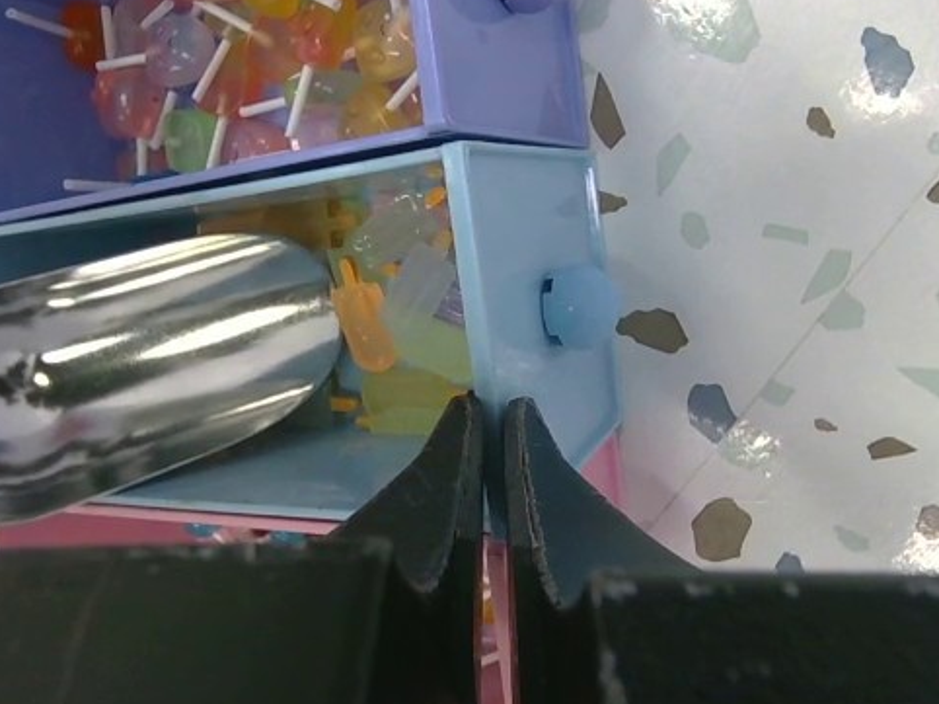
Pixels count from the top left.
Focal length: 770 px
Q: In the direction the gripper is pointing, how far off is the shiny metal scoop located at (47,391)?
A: Around 2.2 cm to go.
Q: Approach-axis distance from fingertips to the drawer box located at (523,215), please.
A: The drawer box located at (523,215) is 3.3 cm ahead.
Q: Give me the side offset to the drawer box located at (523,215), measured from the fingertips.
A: Maybe 0.5 cm right.
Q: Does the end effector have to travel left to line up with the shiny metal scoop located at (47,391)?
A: yes
